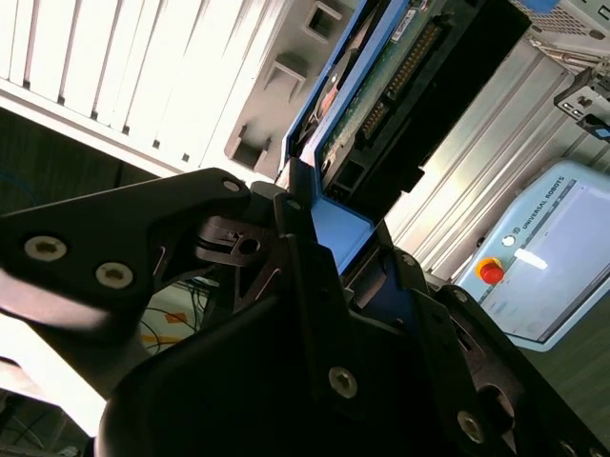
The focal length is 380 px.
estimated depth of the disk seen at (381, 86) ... 0.125 meters.
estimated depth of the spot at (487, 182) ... 0.507 meters.
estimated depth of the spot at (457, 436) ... 0.067 meters.
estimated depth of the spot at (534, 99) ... 0.449 meters.
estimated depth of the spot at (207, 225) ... 0.102 meters.
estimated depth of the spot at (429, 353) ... 0.084 meters.
